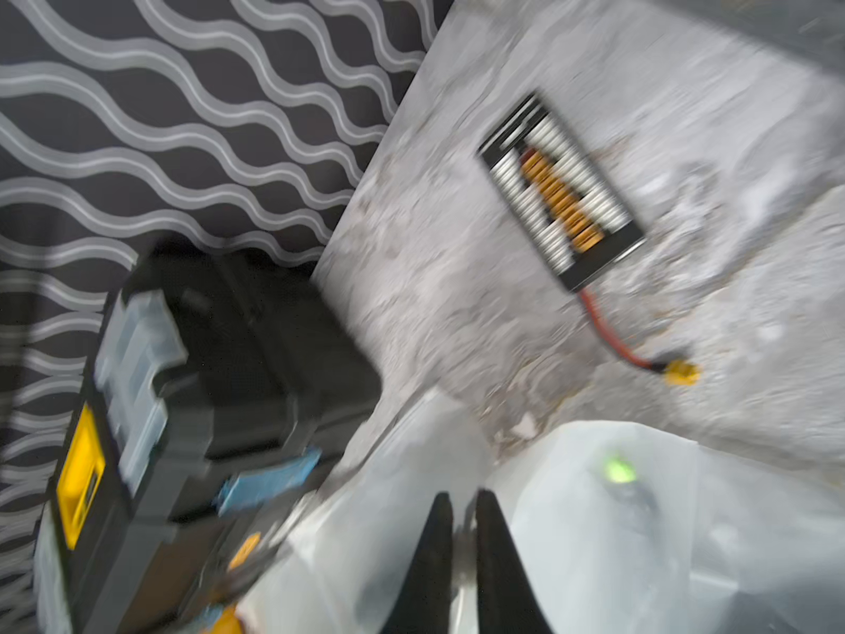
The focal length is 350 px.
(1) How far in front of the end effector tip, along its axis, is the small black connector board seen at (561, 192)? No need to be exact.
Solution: about 22 centimetres
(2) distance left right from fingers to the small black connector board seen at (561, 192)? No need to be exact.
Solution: right by 7 centimetres
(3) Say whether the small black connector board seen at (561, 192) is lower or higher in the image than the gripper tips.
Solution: higher
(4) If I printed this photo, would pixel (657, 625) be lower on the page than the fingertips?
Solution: yes
